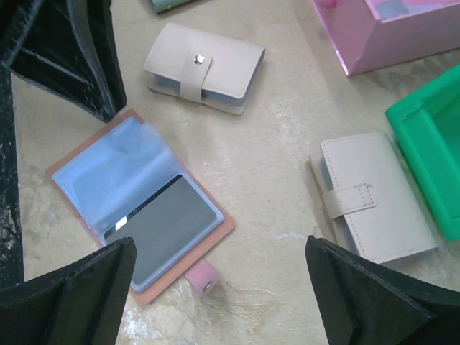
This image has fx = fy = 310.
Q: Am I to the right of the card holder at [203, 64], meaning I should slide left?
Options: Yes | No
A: Yes
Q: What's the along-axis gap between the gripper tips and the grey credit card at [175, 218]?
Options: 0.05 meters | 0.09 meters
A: 0.09 meters
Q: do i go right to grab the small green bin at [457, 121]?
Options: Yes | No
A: Yes
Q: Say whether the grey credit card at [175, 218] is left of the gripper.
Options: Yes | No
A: Yes
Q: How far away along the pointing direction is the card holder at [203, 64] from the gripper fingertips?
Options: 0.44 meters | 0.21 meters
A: 0.21 meters
